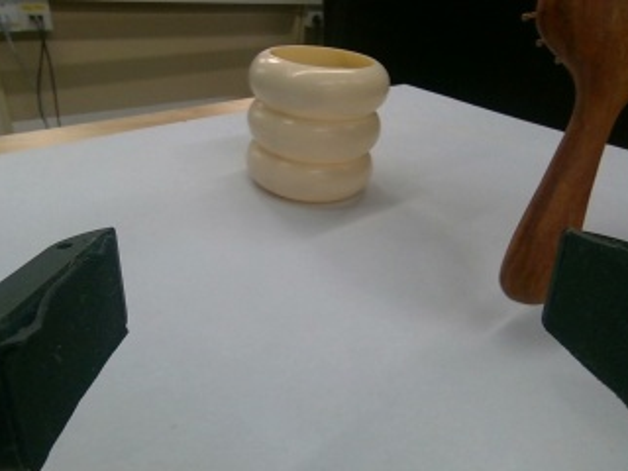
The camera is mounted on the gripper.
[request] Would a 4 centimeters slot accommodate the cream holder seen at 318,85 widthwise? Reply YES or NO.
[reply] NO.
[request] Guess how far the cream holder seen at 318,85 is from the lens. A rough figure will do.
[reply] The depth is 0.28 meters.
